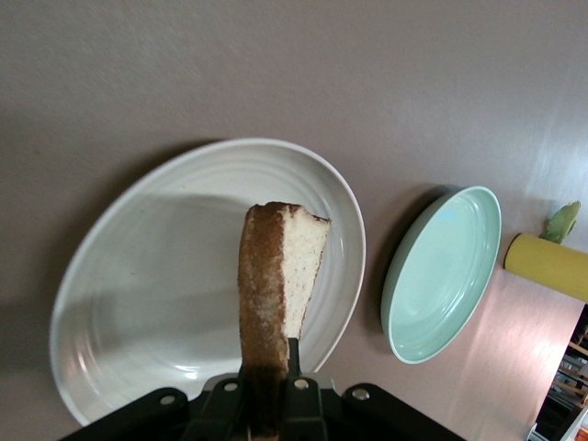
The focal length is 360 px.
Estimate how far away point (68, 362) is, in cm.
16.9
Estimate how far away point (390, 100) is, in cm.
27.6
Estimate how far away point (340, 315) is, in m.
0.284
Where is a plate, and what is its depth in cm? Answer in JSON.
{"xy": [442, 265], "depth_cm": 40.4}
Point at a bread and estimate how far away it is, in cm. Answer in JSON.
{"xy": [282, 238], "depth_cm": 12.5}
